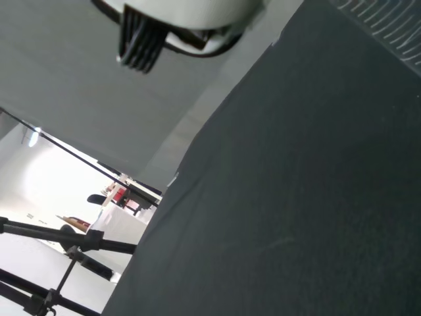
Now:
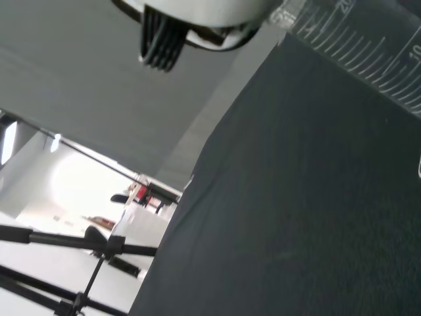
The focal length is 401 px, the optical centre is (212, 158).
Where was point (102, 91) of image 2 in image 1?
[88, 86]
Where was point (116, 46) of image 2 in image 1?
[105, 41]
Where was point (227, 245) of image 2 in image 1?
[214, 236]
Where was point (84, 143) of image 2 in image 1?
[65, 138]
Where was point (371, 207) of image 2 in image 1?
[378, 190]
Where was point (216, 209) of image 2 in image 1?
[202, 203]
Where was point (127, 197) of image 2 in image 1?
[105, 197]
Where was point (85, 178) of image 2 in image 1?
[63, 176]
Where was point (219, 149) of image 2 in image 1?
[206, 147]
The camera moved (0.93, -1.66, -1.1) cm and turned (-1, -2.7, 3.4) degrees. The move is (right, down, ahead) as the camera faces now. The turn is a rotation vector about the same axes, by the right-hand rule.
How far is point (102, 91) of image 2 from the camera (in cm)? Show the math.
Same point in image 1: (88, 86)
Lens distortion: small
Corrected for the turn = (88, 86) rotated by (1, 2.7, -3.4) degrees = (104, 87)
Disparity in y = 87 − 91 = -4 px, too small to triangulate
Estimated depth ≈ 193.7 cm
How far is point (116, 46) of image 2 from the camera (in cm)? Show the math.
Same point in image 1: (105, 41)
Lens distortion: small
Corrected for the turn = (105, 41) rotated by (1, 2.7, -3.4) degrees = (118, 41)
Disparity in y = 41 − 46 = -5 px, too small to triangulate
Estimated depth ≈ 173.4 cm
